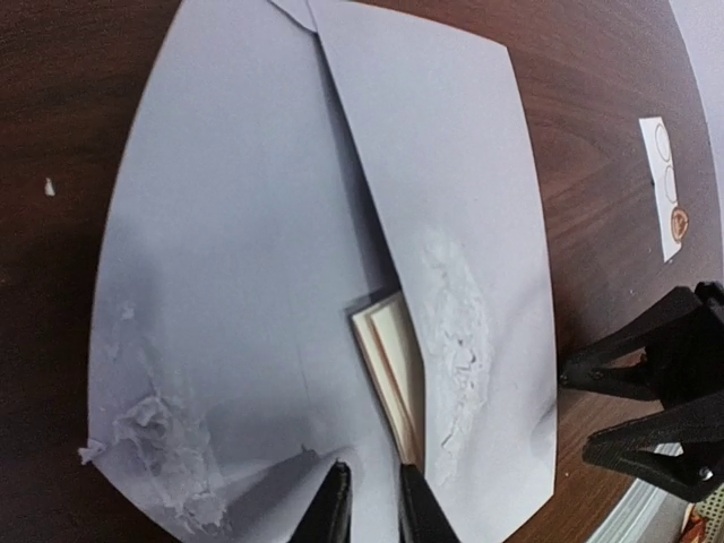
Input: If the small white sticker strip near (654, 132) tows the envelope near (328, 155) behind it, which way is the pair heading in the image, left or right?
Options: right | left
Output: right
Input: Suppose the picture is rotated 360 degrees. Which side of the gripper would the small white sticker strip near (654, 132) then be on, left or right?
Options: right | left
Output: right
